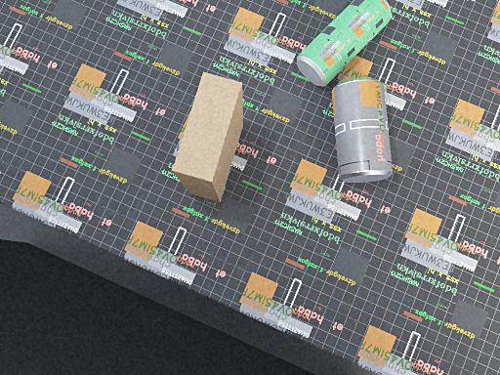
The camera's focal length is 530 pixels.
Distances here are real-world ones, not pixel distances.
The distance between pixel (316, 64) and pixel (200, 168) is 233 mm.
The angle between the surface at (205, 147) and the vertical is 90°.
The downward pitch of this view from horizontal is 81°.
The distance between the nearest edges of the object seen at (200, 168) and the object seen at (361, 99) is 116 mm.
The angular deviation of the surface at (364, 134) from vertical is 83°.
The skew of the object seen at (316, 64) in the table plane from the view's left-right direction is 46°.
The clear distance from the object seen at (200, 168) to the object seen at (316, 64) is 105 mm.
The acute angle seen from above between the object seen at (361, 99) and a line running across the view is 87°.
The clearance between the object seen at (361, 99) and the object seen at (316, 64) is 11 mm.
